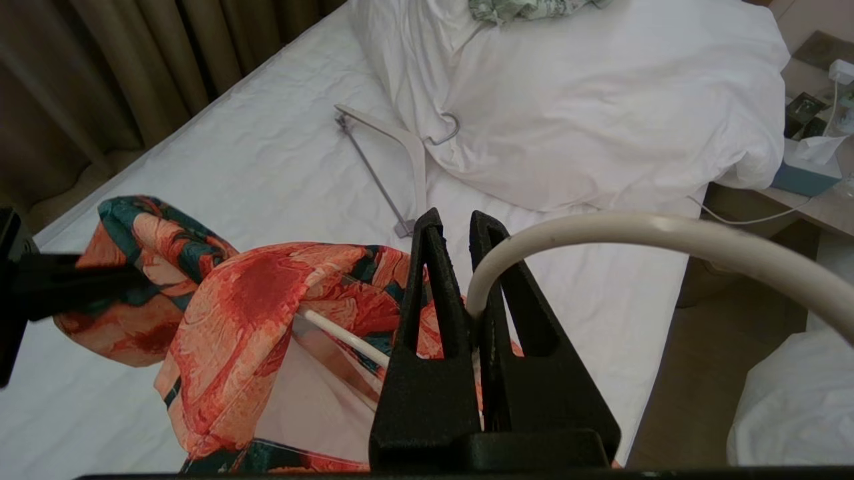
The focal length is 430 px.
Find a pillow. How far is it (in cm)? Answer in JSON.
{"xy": [615, 101], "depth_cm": 88.1}
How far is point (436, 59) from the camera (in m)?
0.965
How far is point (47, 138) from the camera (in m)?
1.375
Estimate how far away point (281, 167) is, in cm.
99.7
